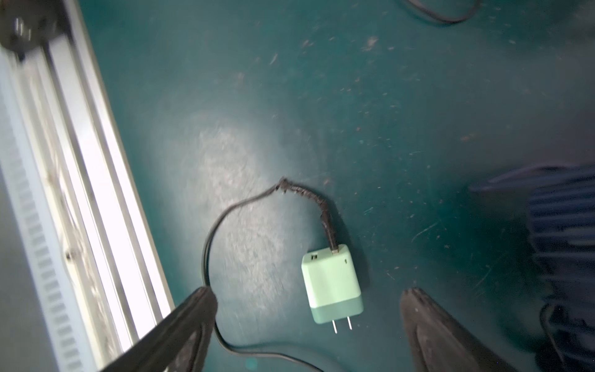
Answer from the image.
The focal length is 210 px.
Q: How far forward until the jaws are level with the mint-green USB plug at 331,282, in cm? Digits only.
A: 5.2
Q: How big is the sideways gap from the hand to the mint-green USB plug at 331,282, and which way, in cm? Digits only. Positive means right.
A: 2.1
